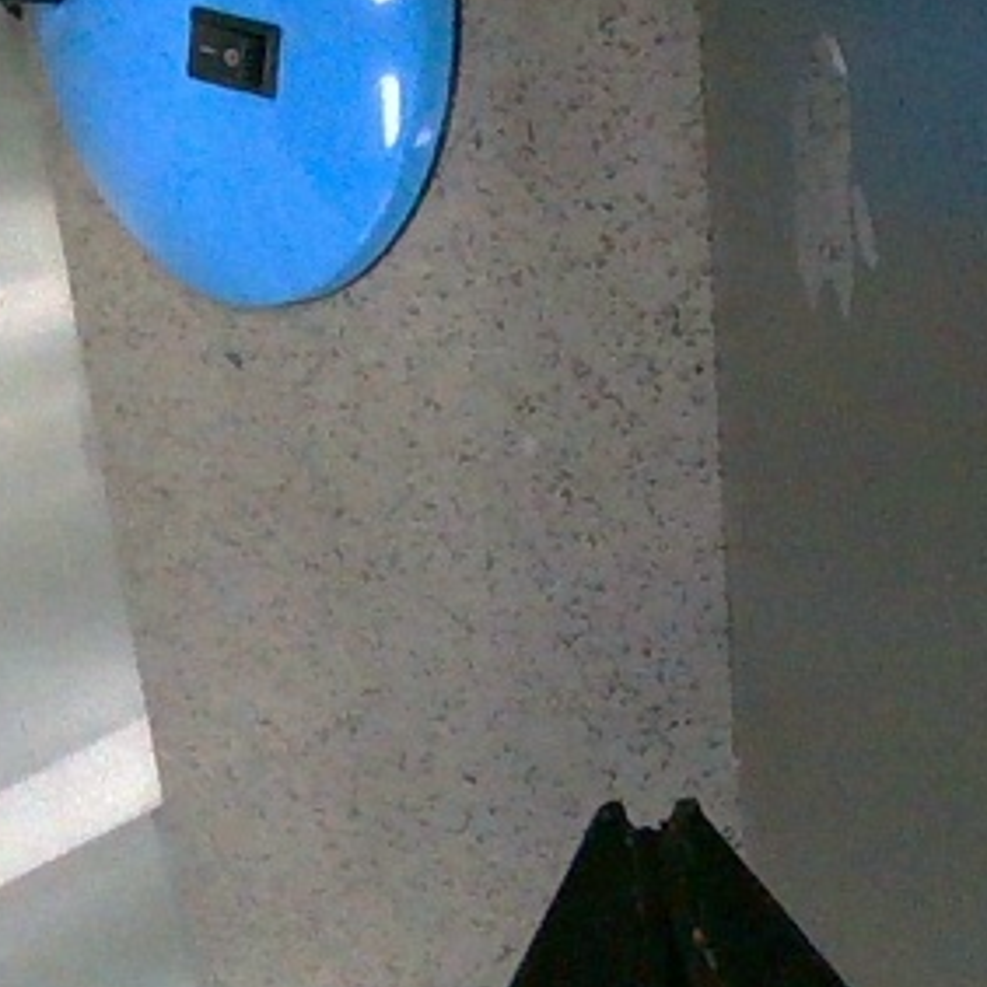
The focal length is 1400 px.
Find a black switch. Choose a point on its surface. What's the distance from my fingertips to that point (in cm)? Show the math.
Where the fingertips would meet: at (627, 855), depth: about 10.2 cm
Black switch: at (236, 47), depth: about 29.1 cm
Ahead = object depth - fingertip depth = 29.1 - 10.2 = 18.9 cm
Right of the fingertips: about -6.5 cm
Down from the fingertips: about -12.9 cm
Distance = sqrt(ahead^2 + right^2 + down^2) = sqrt(18.9^2 + (-6.5)^2 + (-12.9)^2) = 23.8 cm
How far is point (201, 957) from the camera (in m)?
0.486
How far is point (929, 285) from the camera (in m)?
0.232
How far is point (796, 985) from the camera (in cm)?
7.7
